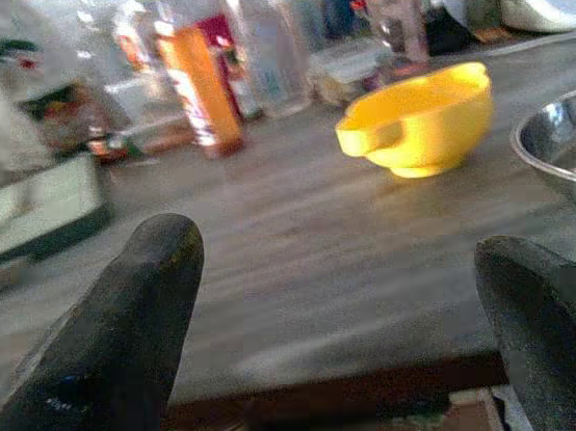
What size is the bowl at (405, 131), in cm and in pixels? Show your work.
Physical span ≈ 10.2 cm
Opposite edges: (341, 150), (493, 106)
Apparent span = √((493 - 341)² + (150 - 106)²) = 158 px
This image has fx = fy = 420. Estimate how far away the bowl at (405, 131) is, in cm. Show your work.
Distance = focal length · physical span / apparent span = 420 · 10.2 / 158 = 27.1 cm
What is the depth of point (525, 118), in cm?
25.8
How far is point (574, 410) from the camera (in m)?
0.068
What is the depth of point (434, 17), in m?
0.640
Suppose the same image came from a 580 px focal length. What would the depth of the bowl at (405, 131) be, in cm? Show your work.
Distance = focal length · physical span / apparent span = 580 · 10.2 / 158 = 37.4 cm
